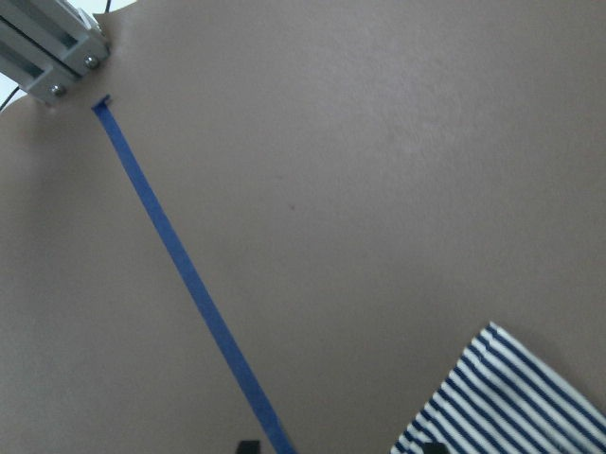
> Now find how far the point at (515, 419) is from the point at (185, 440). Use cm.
16.4 centimetres
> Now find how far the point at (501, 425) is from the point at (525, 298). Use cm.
5.7 centimetres
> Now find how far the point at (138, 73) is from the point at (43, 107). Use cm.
8.5 centimetres
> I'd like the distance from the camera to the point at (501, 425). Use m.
0.188 metres
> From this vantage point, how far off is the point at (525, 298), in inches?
8.0 inches
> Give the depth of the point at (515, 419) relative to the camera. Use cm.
18.8 centimetres
